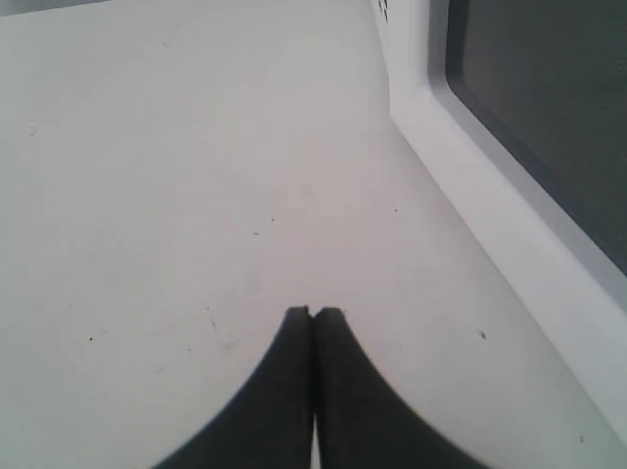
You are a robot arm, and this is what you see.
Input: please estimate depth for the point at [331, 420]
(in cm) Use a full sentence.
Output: The point at [331, 420] lies at roughly 7.5 cm from the camera.
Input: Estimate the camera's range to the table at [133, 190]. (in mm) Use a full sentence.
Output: The distance from the camera to the table at [133, 190] is 337 mm.
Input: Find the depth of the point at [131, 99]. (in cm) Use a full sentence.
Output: Looking through the camera, the point at [131, 99] is about 42.9 cm away.
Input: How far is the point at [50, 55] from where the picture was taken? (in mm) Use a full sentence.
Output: The point at [50, 55] is at a depth of 511 mm.
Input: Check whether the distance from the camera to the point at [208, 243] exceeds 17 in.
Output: No
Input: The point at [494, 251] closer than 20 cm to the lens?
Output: No
